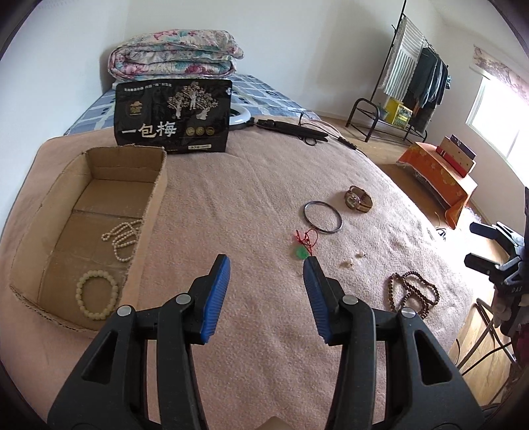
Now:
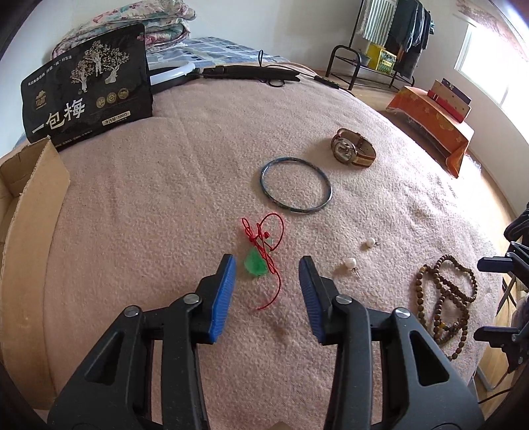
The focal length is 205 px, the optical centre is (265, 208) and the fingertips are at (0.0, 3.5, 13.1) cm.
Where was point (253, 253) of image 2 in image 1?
[301, 247]
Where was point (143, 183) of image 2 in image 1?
[232, 200]
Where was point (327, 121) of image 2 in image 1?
[344, 179]
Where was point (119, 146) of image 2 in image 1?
[205, 169]
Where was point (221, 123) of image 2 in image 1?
[277, 171]
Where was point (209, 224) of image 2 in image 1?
[277, 230]
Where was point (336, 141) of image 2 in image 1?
[348, 194]
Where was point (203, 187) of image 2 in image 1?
[272, 210]
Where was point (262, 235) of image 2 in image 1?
[306, 239]
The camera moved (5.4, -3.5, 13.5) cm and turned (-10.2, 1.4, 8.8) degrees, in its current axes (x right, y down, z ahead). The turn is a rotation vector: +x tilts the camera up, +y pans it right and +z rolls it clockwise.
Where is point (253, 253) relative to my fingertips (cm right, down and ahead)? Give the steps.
In image 1: (301, 247)
Lens distortion: small
With the camera's turn undone = (301, 247) rotated by (10.2, -1.4, -8.8) degrees = (298, 205)
Shift in y = 205 − 253 = -48 px
Pixels from centre = 205 − 208 = -3 px
Depth = (focal length × move down − pixels from centre × move ahead) / shift = (205 × (-3.5) − (-3) × 13.5) / (-48) = (-717.5 − (-40.5)) / (-48) = -677 / (-48) = 14.1 cm
Right of the camera = (x − centre x) × depth / focal length = (253 − 265) × 14.1 / 205 = -0.8 cm
Down from the camera = (y − centre y) × depth / focal length = (253 − 208) × 14.1 / 205 = 3.1 cm
Offset = (right, down, depth) − fingertips = (-0.8, 3.1, 14.1) − (0.0, 3.5, 13.1) = (-0.8, -0.4, 1.0) cm
Between the fingers? maybe
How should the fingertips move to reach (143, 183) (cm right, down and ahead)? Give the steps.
In image 1: (232, 200)
Lens distortion: too large to triangulate
Depth by eye ≈ 17.0 cm
Right of the camera ≈ -11.7 cm
Down from the camera ≈ -2.4 cm
Offset = (right, down, depth) − fingertips = (-11.7, -2.4, 17.0) − (0.0, 3.5, 13.1) = (-11.7, -5.9, 3.9) cm
Between the fingers? no
